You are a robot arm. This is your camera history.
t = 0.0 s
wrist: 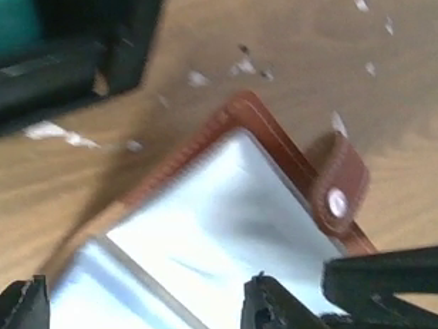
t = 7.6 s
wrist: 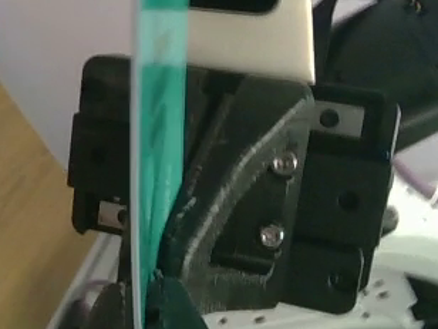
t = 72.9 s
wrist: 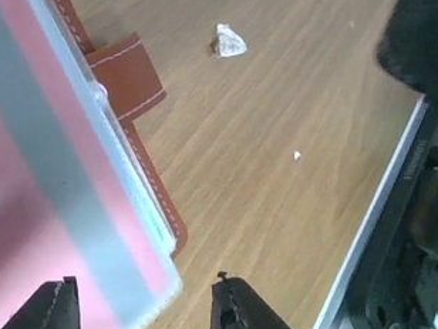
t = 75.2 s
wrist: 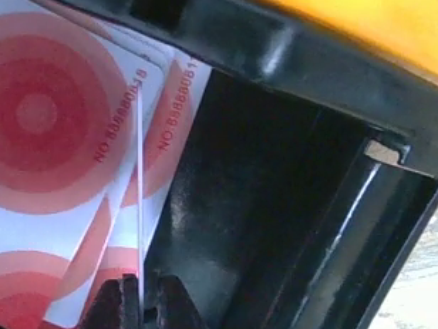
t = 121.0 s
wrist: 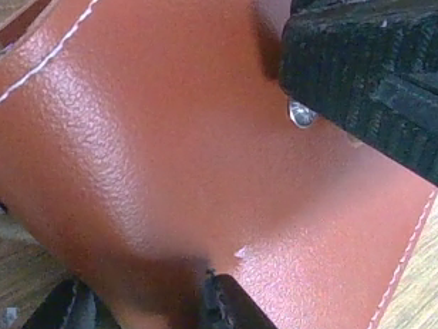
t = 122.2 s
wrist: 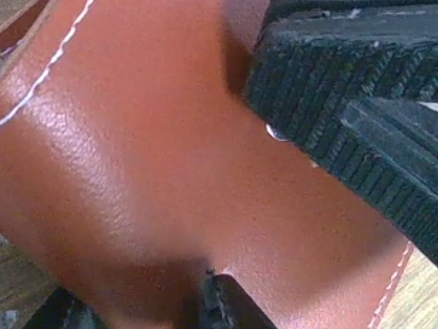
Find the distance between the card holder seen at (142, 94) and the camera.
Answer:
8 cm
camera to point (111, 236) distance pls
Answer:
8 cm
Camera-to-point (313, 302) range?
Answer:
12 cm
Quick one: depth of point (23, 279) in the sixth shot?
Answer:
9 cm
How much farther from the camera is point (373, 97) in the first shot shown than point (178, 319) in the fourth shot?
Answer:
20 cm
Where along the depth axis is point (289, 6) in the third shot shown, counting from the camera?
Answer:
24 cm
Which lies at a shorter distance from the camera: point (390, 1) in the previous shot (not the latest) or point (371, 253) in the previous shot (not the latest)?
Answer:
Point (390, 1) in the previous shot (not the latest)
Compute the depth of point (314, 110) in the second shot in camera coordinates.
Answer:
18 cm
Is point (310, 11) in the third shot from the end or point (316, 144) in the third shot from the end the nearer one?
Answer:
Point (310, 11) in the third shot from the end
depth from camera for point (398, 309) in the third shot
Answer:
29 cm
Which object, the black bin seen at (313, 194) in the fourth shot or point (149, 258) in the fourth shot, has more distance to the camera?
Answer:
Point (149, 258) in the fourth shot
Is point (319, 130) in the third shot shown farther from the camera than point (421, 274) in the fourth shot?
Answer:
Yes
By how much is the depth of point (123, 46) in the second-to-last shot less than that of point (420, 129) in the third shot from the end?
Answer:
2 cm
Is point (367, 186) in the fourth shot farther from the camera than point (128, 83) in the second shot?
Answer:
No
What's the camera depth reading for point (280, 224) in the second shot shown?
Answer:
16 cm
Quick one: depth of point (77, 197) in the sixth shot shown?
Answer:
7 cm
